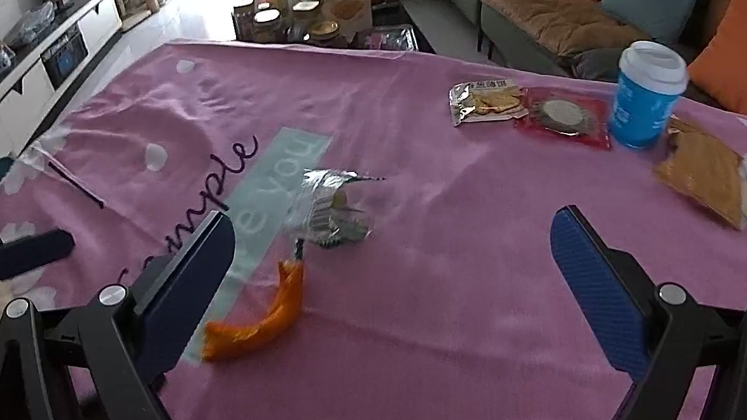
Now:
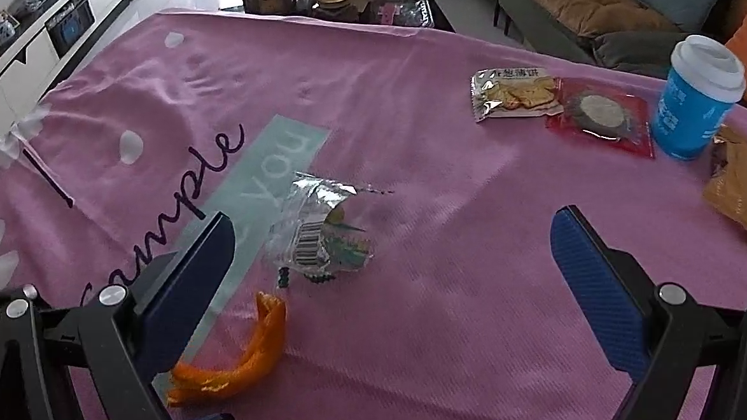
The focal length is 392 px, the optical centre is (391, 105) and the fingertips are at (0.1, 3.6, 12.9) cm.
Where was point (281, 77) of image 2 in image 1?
[285, 96]
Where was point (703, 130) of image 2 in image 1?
[653, 121]
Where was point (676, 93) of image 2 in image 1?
[625, 91]
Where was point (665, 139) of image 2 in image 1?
[620, 132]
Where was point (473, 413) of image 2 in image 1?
[461, 351]
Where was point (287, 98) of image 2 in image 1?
[293, 113]
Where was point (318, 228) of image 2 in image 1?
[329, 202]
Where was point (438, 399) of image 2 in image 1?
[432, 341]
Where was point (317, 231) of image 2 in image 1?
[328, 203]
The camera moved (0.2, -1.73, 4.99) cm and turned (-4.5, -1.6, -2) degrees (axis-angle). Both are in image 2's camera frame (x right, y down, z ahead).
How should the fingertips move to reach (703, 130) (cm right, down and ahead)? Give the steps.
Match in image 1: (653, 121)
Lens distortion: too large to triangulate
Depth by eye ~ 20.2 cm
Right of the camera ~ 21.1 cm
Down from the camera ~ 1.7 cm
From the fingertips = (right, down, depth) - fingertips = (21.1, 1.7, 20.2) - (0.1, 3.6, 12.9) = (21.0, -1.9, 7.3) cm
Between the fingers? no
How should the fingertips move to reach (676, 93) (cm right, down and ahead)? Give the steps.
Match in image 1: (625, 91)
Lens distortion: too large to triangulate
Depth by eye ~ 21.0 cm
Right of the camera ~ 18.9 cm
Down from the camera ~ -0.8 cm
From the fingertips = (right, down, depth) - fingertips = (18.9, -0.8, 21.0) - (0.1, 3.6, 12.9) = (18.8, -4.4, 8.1) cm
Between the fingers? no
